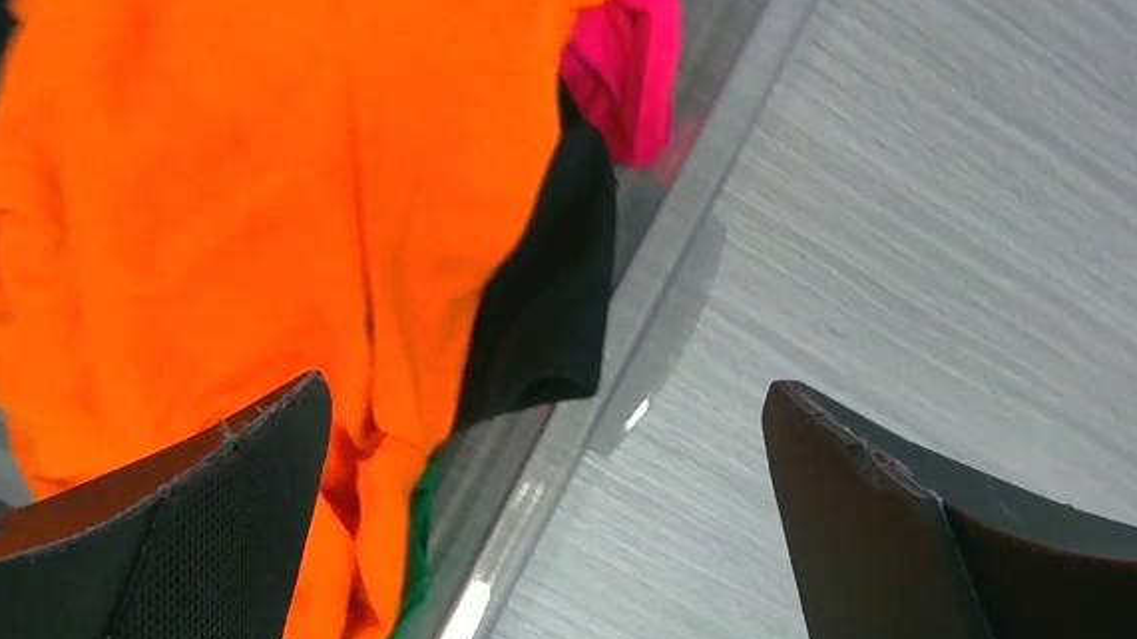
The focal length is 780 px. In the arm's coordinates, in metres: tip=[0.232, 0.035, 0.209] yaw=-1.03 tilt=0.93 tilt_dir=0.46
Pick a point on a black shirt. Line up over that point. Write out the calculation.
Black shirt: at (550, 289)
Going straight down, the gripper lands at: (522, 375)
Offset right in the picture ≈ 0.011 m
Offset up in the picture ≈ 0.027 m
Picture right, in the arm's axes = (cos(yaw), sin(yaw)) = (cos(-1.03), sin(-1.03)) = (0.515, -0.857)
Picture up, in the arm's axes = (-sin(yaw), cos(yaw)) = (0.857, 0.515)
Move = offset right × picture right + offset up × picture up = 0.011 × (0.515, -0.857) + 0.027 × (0.857, 0.515) = (0.029, 0.004) m
New position = tip + move = (0.232, 0.035) + (0.029, 0.004) = (0.261, 0.039) m
Distance to move = √(0.029² + 0.004²) = 0.029 m
Lined up to begin with (within 0.02 m)? 0.029 ≥ 0.02, so no
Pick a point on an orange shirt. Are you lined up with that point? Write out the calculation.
Orange shirt: at (271, 120)
Going straight down, the gripper lands at: (522, 375)
Offset right in the picture ≈ -0.067 m
Offset up in the picture ≈ 0.068 m
Picture right, in the arm's axes = (cos(yaw), sin(yaw)) = (cos(-1.03), sin(-1.03)) = (0.515, -0.857)
Picture up, in the arm's axes = (-sin(yaw), cos(yaw)) = (0.857, 0.515)
Move = offset right × picture right + offset up × picture up = -0.067 × (0.515, -0.857) + 0.068 × (0.857, 0.515) = (0.024, 0.092) m
New position = tip + move = (0.232, 0.035) + (0.024, 0.092) = (0.256, 0.127) m
Distance to move = √(0.024² + 0.092²) = 0.095 m
Lined up (within 0.02 m)? 0.095 ≥ 0.02, so no
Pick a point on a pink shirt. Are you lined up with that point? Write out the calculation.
Pink shirt: at (630, 20)
Going straight down, the gripper lands at: (522, 375)
Offset right in the picture ≈ 0.043 m
Offset up in the picture ≈ 0.133 m
Picture right, in the arm's axes = (cos(yaw), sin(yaw)) = (cos(-1.03), sin(-1.03)) = (0.515, -0.857)
Picture up, in the arm's axes = (-sin(yaw), cos(yaw)) = (0.857, 0.515)
Move = offset right × picture right + offset up × picture up = 0.043 × (0.515, -0.857) + 0.133 × (0.857, 0.515) = (0.136, 0.032) m
New position = tip + move = (0.232, 0.035) + (0.136, 0.032) = (0.368, 0.067) m
Distance to move = √(0.136² + 0.032²) = 0.140 m
Lined up (within 0.02 m)? 0.140 ≥ 0.02, so no
